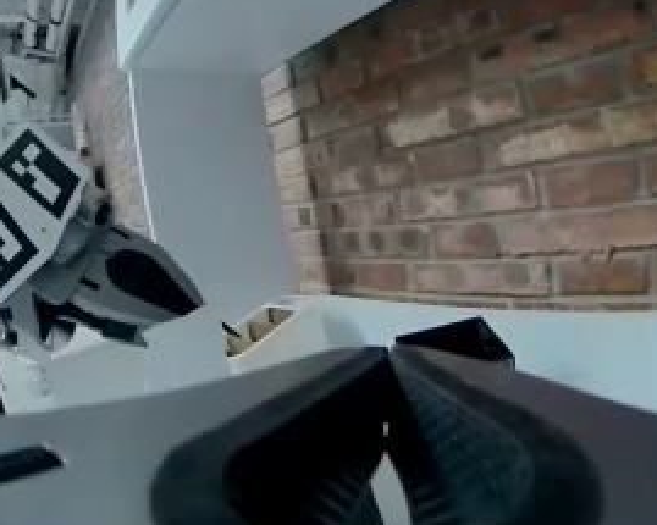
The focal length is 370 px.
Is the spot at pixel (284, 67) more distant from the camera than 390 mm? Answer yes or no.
Yes

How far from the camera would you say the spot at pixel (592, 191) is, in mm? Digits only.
351

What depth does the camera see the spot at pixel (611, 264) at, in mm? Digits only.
360

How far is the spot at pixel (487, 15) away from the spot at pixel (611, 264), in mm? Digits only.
346

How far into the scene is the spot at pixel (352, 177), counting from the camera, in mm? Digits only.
625

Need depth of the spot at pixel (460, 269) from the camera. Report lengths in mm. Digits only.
521

